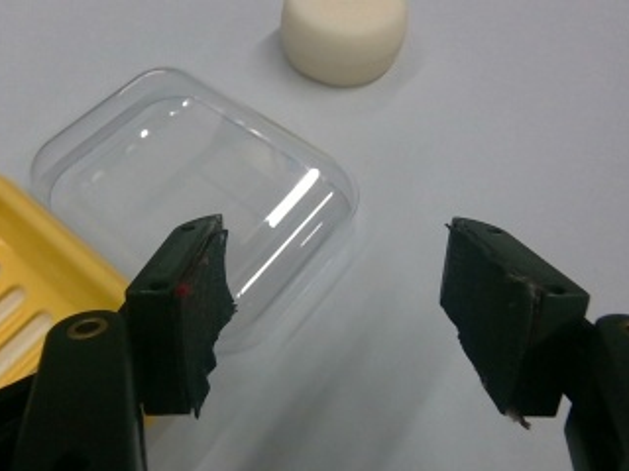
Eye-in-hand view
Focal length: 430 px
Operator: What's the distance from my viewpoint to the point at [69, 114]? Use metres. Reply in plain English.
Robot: Maybe 0.221 meters.
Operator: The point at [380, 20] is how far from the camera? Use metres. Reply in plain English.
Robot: 0.209 meters.
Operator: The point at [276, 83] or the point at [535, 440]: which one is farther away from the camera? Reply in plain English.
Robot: The point at [276, 83] lies farther out.
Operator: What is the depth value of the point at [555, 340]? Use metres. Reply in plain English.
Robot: 0.074 meters from the camera.
